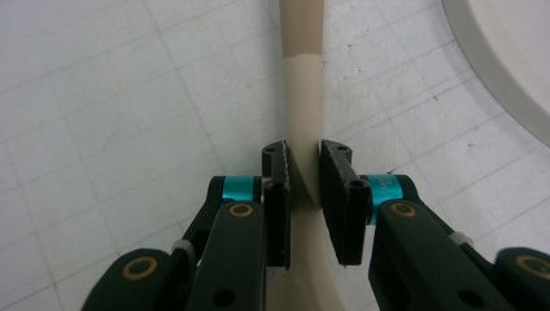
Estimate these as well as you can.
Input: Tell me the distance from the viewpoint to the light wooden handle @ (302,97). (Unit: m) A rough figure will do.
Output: Around 0.10 metres
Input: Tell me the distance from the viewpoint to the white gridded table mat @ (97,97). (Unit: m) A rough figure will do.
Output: Around 0.11 metres
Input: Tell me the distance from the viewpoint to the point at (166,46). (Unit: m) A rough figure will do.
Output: Around 0.12 metres
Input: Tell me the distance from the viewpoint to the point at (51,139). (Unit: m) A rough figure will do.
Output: Around 0.11 metres
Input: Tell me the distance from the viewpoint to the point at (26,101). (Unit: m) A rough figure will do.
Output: Around 0.11 metres
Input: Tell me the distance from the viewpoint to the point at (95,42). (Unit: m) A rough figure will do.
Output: Around 0.12 metres
